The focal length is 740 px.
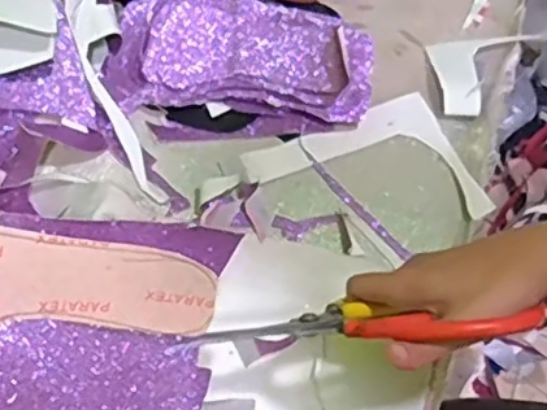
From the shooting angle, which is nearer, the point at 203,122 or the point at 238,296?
the point at 238,296

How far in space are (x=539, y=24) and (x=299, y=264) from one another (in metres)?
1.302

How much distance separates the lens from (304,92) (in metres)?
0.614

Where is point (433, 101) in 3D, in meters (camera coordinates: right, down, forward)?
(0.131, -0.083, 0.641)

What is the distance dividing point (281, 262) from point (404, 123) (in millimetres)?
164

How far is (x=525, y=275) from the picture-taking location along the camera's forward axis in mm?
405

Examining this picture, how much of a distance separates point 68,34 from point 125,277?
26.9 centimetres

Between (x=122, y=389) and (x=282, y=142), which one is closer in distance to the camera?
(x=122, y=389)

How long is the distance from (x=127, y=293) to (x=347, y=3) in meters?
0.388

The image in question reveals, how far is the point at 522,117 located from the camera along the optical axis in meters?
1.432

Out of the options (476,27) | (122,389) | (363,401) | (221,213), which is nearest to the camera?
(122,389)

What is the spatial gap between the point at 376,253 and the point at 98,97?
0.832 ft

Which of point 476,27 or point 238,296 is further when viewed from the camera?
point 476,27

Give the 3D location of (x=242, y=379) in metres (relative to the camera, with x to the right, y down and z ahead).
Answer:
(-0.023, 0.128, 0.525)

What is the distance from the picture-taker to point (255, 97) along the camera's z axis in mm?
615

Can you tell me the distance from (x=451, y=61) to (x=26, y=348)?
43.5cm

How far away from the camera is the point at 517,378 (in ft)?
4.312

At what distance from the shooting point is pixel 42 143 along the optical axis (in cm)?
57.6

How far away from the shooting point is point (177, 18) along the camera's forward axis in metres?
0.627

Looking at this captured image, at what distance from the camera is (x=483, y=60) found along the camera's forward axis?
25.91 inches

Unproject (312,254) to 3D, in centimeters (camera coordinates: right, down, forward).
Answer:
(2.9, 4.0, 57.4)

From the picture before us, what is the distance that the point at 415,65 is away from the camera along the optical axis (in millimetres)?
659

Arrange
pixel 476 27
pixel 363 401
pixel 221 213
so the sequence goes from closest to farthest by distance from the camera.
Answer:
pixel 363 401 < pixel 221 213 < pixel 476 27
